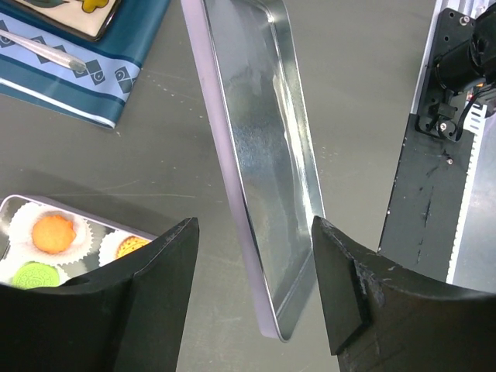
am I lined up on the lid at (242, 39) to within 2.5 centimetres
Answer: no
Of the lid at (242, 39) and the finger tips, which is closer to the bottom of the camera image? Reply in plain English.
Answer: The finger tips are closer to the bottom edge than the lid at (242, 39).
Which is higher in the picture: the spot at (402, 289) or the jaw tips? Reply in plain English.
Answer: In the picture, the jaw tips appear higher than the spot at (402, 289).
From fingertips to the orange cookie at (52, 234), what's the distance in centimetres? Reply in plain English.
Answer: The orange cookie at (52, 234) is located 28.3 centimetres from the end effector's fingertips.
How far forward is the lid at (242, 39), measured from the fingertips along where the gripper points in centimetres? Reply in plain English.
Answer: Depth-wise, along the approach, the lid at (242, 39) lies in front of the fingers by 8.6 centimetres.
